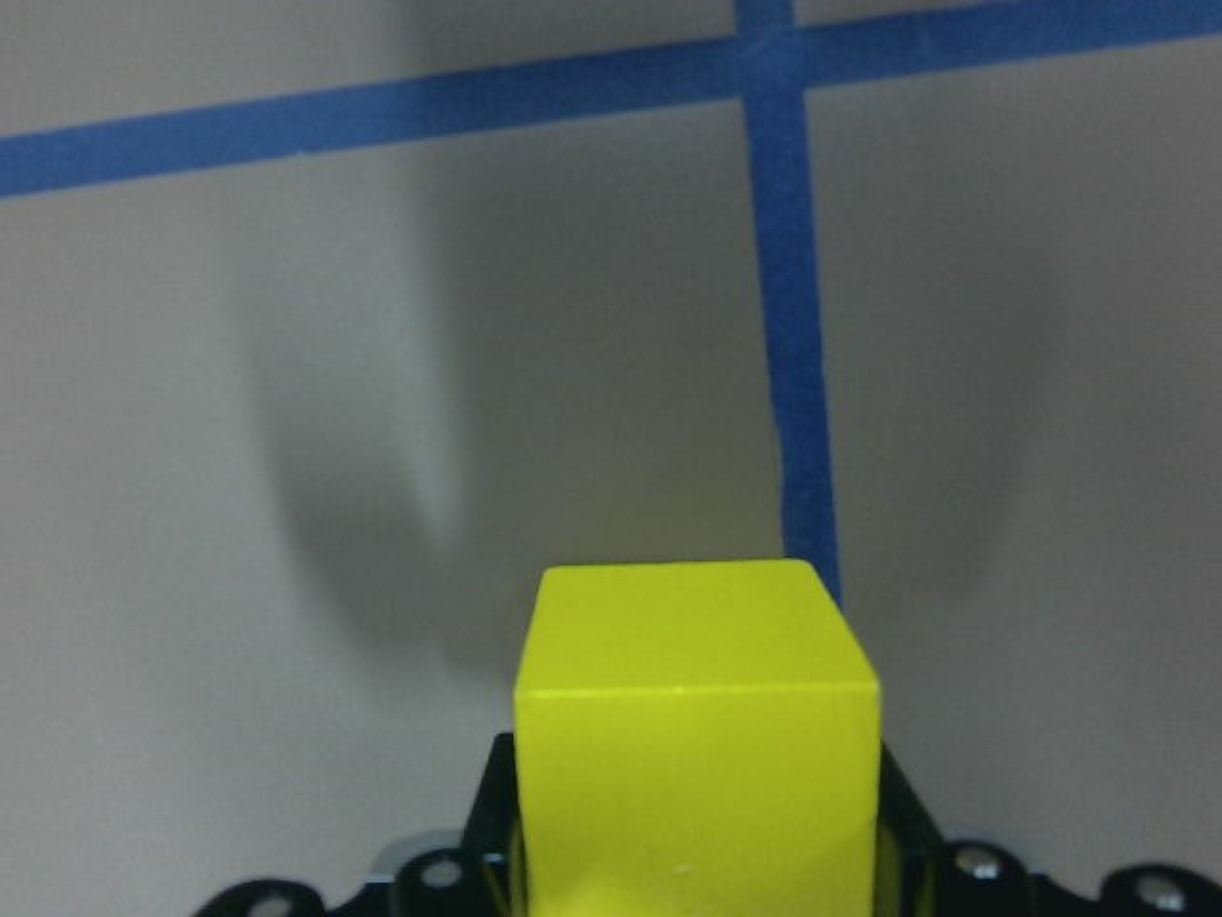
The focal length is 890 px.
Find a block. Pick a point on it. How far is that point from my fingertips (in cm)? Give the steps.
Where the fingertips would meet: pixel (684, 779), depth ~ 16.0 cm
Block: pixel (697, 698), depth ~ 12.6 cm
Forward = object depth - fingertip depth = 12.6 - 16.0 = -3.4 cm
Right of the fingertips ~ -0.1 cm
Down from the fingertips ~ -2.4 cm
Total distance = sqrt(forward**2 + right**2 + down**2) = sqrt((-3.4)**2 + (-0.1)**2 + (-2.4)**2) = 4.2 cm
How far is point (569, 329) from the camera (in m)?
0.16
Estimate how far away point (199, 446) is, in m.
0.16
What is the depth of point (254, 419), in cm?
16.3
